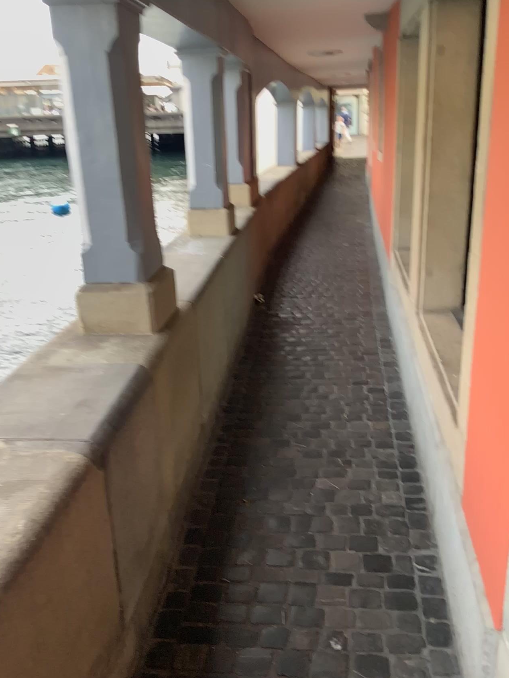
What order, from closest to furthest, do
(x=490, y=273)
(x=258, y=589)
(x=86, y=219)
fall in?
(x=490, y=273), (x=258, y=589), (x=86, y=219)

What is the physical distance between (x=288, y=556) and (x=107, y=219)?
1332 millimetres

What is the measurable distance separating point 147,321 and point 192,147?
2.02m

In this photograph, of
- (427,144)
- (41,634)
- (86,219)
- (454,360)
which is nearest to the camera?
(41,634)

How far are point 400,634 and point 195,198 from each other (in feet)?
9.62

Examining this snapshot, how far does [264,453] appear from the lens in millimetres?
2901

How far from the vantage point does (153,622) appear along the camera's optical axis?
1997mm

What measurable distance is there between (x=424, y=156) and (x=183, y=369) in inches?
59.2

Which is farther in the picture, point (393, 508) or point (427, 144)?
point (427, 144)

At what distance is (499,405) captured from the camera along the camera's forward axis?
1.41 m

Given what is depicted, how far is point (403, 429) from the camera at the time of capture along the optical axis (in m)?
3.05

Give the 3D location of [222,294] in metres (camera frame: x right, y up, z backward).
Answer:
(-0.19, 0.26, -3.71)

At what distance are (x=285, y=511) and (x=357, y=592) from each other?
19.8 inches

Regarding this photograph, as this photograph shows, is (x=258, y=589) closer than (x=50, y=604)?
No

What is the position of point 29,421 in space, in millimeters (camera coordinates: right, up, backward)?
(-586, -214, -1677)

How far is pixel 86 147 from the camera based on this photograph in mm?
2151

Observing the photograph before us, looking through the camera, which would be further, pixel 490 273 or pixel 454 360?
pixel 454 360

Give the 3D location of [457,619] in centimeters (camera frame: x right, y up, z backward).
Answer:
(55, -76, -171)

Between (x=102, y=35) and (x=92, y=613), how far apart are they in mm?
1698

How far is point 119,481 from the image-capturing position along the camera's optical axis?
5.80 feet

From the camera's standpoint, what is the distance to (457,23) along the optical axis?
264cm

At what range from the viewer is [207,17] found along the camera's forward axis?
3.13 metres

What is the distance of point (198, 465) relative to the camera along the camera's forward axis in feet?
9.26
